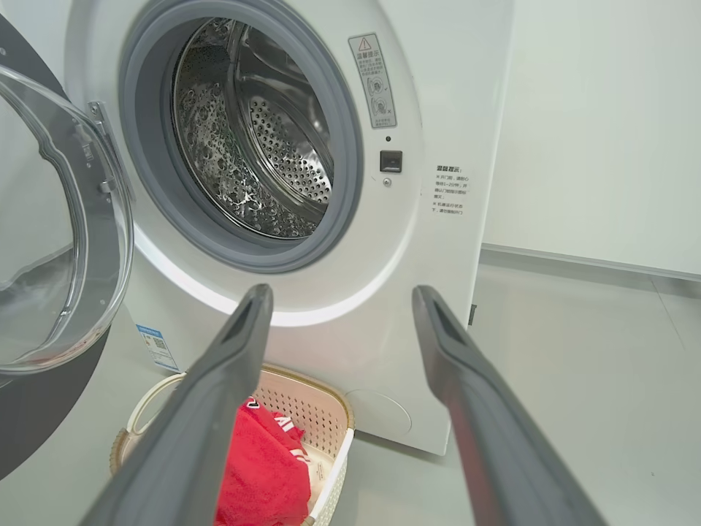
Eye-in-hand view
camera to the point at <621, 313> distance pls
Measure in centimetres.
approx. 82.8 centimetres
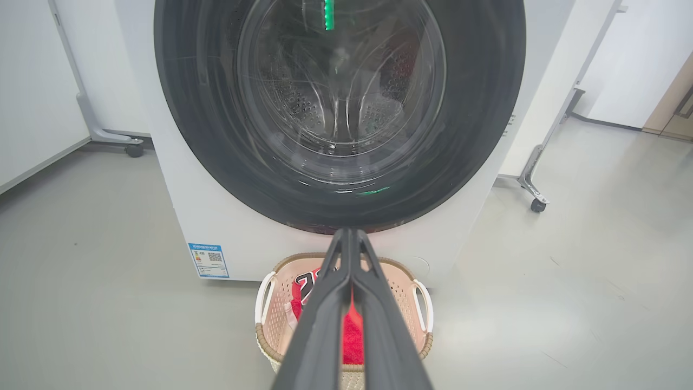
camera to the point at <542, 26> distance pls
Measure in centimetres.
approx. 32.0 centimetres
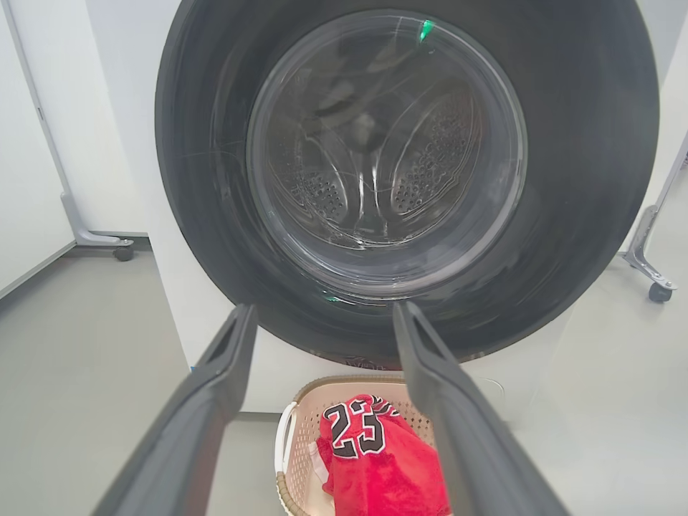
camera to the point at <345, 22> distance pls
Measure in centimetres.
approx. 32.3 centimetres
